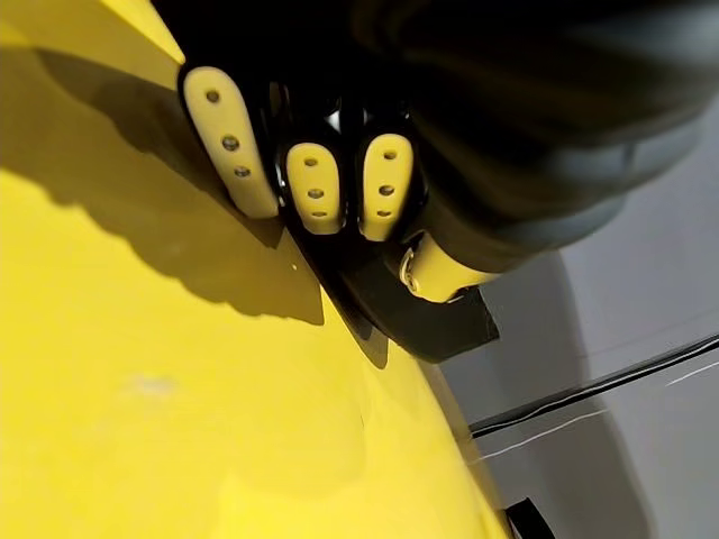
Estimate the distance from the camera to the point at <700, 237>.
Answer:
~69.4 cm
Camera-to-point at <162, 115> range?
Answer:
~7.8 cm
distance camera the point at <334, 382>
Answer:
~10.5 cm
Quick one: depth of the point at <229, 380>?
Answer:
~6.7 cm
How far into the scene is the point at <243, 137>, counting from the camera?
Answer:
~7.3 cm
